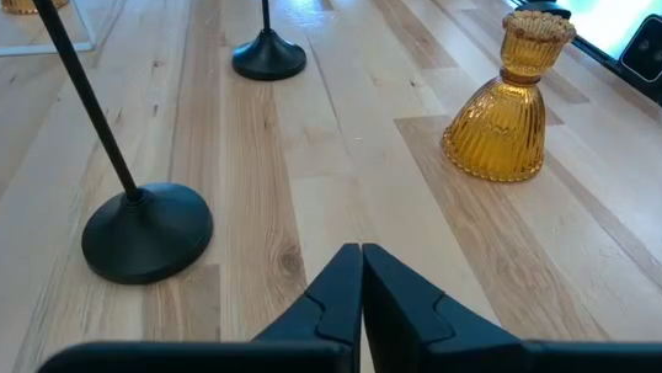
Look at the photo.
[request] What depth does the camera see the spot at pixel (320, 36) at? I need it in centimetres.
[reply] 43.4 centimetres
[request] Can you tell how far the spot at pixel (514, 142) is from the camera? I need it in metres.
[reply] 0.260 metres
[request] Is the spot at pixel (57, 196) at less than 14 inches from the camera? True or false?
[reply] true
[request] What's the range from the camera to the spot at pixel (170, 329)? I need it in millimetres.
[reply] 191 millimetres
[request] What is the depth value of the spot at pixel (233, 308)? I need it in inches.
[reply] 7.9 inches
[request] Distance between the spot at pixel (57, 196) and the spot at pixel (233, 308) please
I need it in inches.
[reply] 5.8 inches
